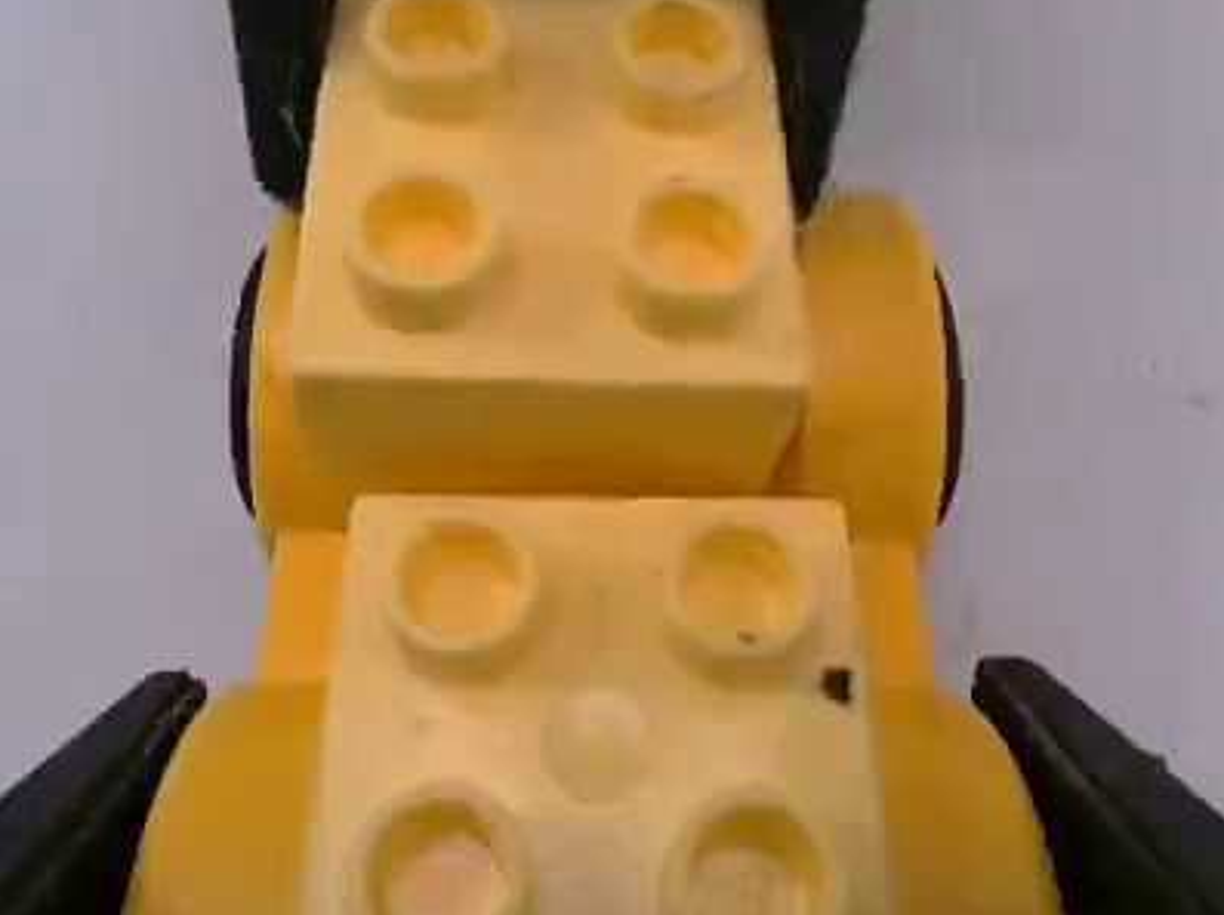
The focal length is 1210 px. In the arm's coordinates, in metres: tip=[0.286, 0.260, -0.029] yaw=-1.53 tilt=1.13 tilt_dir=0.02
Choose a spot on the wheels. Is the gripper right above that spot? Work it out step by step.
Wheels: at (220, 867)
Going straight down, the gripper lands at: (601, 737)
Error right in the image ≈ -0.023 m
Error up in the image ≈ -0.014 m
Image right, in the arm's axes = (cos(yaw), sin(yaw)) = (cos(-1.53), sin(-1.53)) = (0.041, -0.999)
Image up, in the arm's axes = (-sin(yaw), cos(yaw)) = (0.999, 0.041)
Move = error right * image right + error up * image up = -0.023 * (0.041, -0.999) + (-0.014) * (0.999, 0.041) = (-0.015, 0.022) m
Target = tip + move = (0.286, 0.260) + (-0.015, 0.022) = (0.271, 0.282) m
Length of the move = sqrt((-0.015)^2 + 0.022^2) = 0.027 m
Lined up (within 0.02 m)? 0.027 >= 0.02, so no
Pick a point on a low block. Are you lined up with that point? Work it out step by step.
Low block: at (593, 744)
Going straight down, the gripper lands at: (601, 737)
Error right in the image ≈ -0.001 m
Error up in the image ≈ -0.009 m
Image right, in the arm's axes = (cos(yaw), sin(yaw)) = (cos(-1.53), sin(-1.53)) = (0.041, -0.999)
Image up, in the arm's axes = (-sin(yaw), cos(yaw)) = (0.999, 0.041)
Move = error right * image right + error up * image up = -0.001 * (0.041, -0.999) + (-0.009) * (0.999, 0.041) = (-0.009, 0.001) m
Target = tip + move = (0.286, 0.260) + (-0.009, 0.001) = (0.277, 0.261) m
Length of the move = sqrt((-0.009)^2 + 0.001^2) = 0.009 m
Lined up (within 0.02 m)? 0.009 < 0.02, so yes
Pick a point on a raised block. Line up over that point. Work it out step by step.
Raised block: at (541, 189)
Going straight down, the gripper lands at: (601, 737)
Error right in the image ≈ -0.005 m
Error up in the image ≈ 0.025 m
Image right, in the arm's axes = (cos(yaw), sin(yaw)) = (cos(-1.53), sin(-1.53)) = (0.041, -0.999)
Image up, in the arm's axes = (-sin(yaw), cos(yaw)) = (0.999, 0.041)
Move = error right * image right + error up * image up = -0.005 * (0.041, -0.999) + 0.025 * (0.999, 0.041) = (0.025, 0.006) m
Target = tip + move = (0.286, 0.260) + (0.025, 0.006) = (0.311, 0.266) m
Length of the move = sqrt(0.025^2 + 0.006^2) = 0.026 m
Lined up already (within 0.02 m)? 0.026 >= 0.02, so no
